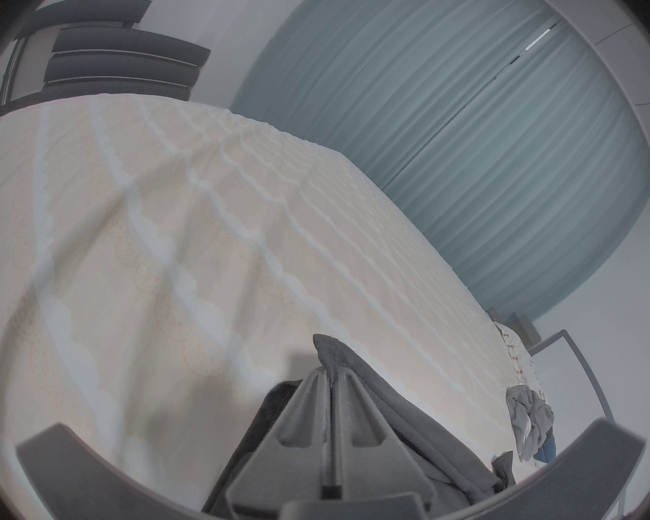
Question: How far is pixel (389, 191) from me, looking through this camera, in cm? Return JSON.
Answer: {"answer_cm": 130.7}

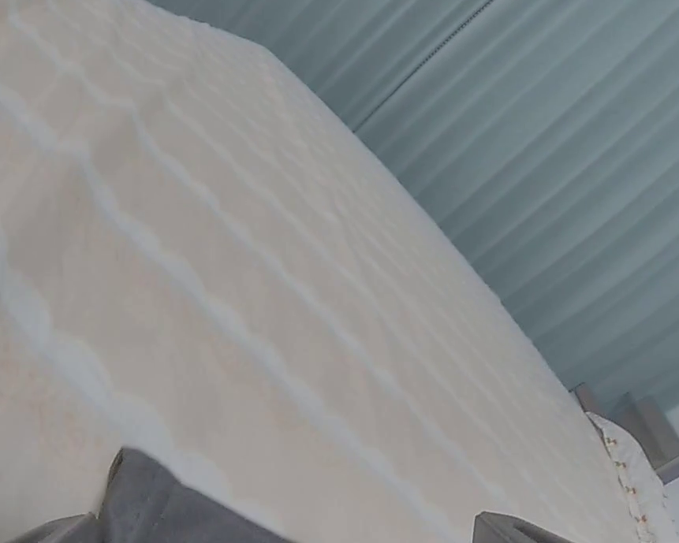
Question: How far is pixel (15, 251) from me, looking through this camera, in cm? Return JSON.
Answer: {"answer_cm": 12.1}

